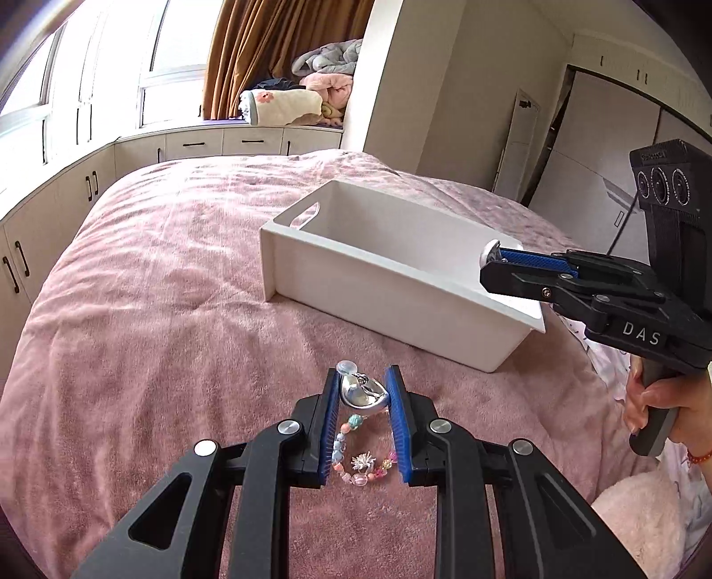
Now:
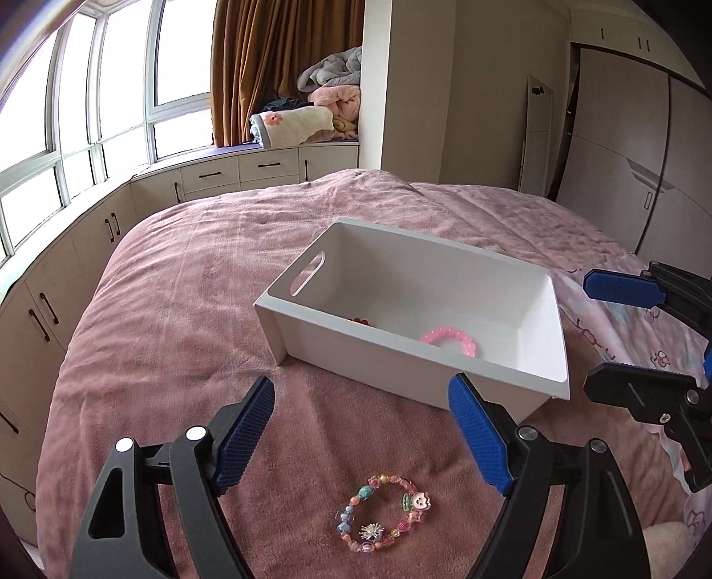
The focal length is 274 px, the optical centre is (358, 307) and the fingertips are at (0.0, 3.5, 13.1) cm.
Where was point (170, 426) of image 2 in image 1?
[151, 351]
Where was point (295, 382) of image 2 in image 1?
[284, 316]
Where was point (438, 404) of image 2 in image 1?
[420, 344]
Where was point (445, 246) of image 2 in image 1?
[430, 209]
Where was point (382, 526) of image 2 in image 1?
[373, 456]
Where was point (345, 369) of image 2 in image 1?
[333, 306]
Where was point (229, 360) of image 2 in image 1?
[218, 292]
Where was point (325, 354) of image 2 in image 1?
[319, 287]
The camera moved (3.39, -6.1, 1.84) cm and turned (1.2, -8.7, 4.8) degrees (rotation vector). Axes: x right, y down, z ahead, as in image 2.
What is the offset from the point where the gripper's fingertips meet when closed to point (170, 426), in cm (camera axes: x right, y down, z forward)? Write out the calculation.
Same point in image 1: (151, 351)
Lens distortion: too large to triangulate
Estimated depth ≈ 21.5 cm
Right of the camera ≈ -19.6 cm
Down from the camera ≈ 12.4 cm
From the fingertips = (right, down, depth) - fingertips = (-19.6, 12.4, 21.5) - (0.0, 3.5, 13.1) = (-19.6, 8.9, 8.4) cm
If I closed now, would that point be between the fingertips? no
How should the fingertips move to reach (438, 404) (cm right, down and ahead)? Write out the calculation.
Same point in image 1: (420, 344)
Lens distortion: too large to triangulate
Estimated depth ≈ 26.1 cm
Right of the camera ≈ 8.2 cm
Down from the camera ≈ 9.9 cm
From the fingertips = (right, down, depth) - fingertips = (8.2, 9.9, 26.1) - (0.0, 3.5, 13.1) = (8.2, 6.4, 13.0) cm
If I closed now, would that point be between the fingertips? no
